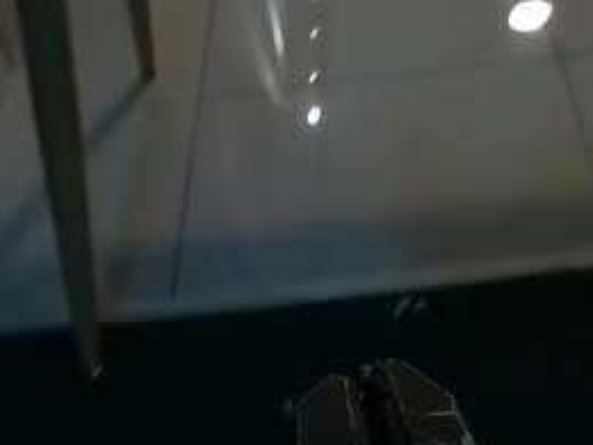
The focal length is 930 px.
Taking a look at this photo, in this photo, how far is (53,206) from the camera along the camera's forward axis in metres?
0.952

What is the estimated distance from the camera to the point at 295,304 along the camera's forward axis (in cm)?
110.9

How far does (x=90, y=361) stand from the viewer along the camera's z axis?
108.2 cm

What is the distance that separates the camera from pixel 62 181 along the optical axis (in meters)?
0.932

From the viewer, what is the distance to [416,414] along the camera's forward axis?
9.0 cm

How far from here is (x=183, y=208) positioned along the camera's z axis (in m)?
1.279

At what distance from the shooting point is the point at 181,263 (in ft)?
3.938

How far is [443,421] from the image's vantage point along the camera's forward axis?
0.294 ft
